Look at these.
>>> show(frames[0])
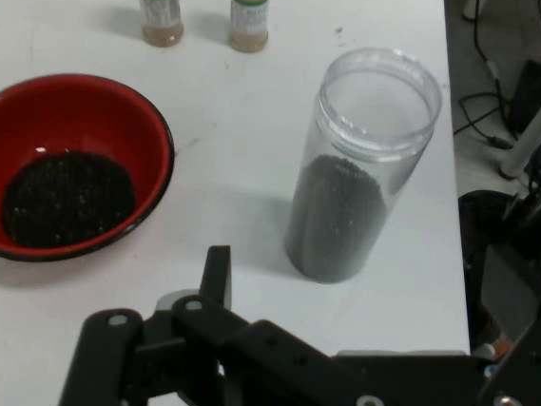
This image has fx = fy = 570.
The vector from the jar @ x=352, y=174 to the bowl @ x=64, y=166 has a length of 247 millimeters.
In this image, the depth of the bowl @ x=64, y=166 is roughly 444 millimeters.
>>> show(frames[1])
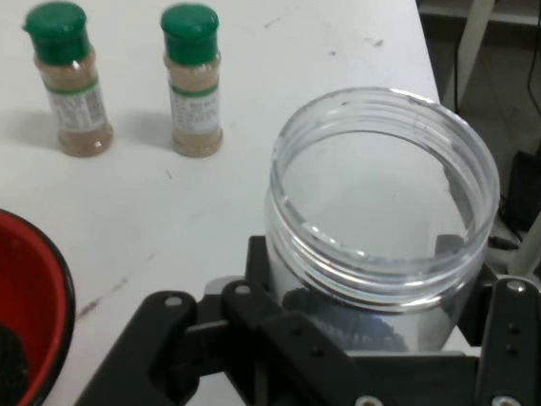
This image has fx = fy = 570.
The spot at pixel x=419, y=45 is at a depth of 526 millimeters.
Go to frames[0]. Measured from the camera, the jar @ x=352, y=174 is 304 millimeters away.
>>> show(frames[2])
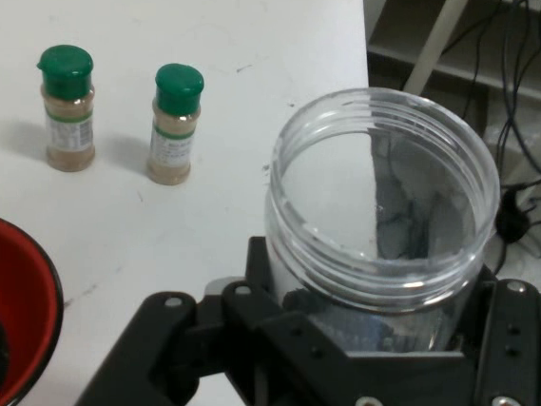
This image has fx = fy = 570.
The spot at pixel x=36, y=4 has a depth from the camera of 597 millimeters.
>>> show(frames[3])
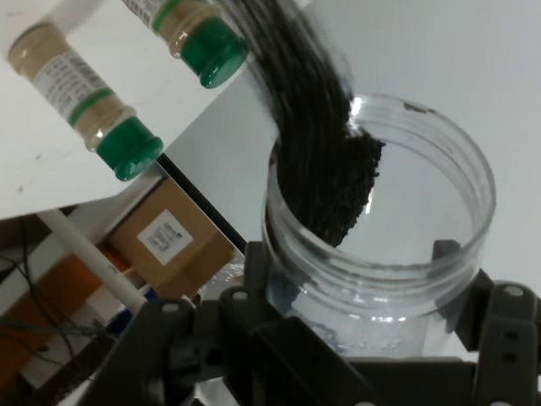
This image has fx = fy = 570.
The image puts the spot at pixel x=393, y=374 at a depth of 114 millimeters.
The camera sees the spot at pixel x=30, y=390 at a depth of 1330 millimeters.
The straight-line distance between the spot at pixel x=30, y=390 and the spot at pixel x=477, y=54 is 1176 millimeters.
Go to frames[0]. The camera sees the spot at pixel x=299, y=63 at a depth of 537 millimeters.
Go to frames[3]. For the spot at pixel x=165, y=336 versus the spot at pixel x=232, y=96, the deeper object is the spot at pixel x=232, y=96.
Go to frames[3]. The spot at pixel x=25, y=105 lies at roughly 413 millimeters from the camera.
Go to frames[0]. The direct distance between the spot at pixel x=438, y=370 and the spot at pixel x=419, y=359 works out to 5 millimeters.
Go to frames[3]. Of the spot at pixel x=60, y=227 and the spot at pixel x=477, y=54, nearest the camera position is the spot at pixel x=477, y=54.
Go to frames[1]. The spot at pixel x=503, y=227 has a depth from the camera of 1094 millimeters.
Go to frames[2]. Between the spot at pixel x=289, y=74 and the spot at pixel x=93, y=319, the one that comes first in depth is the spot at pixel x=93, y=319.
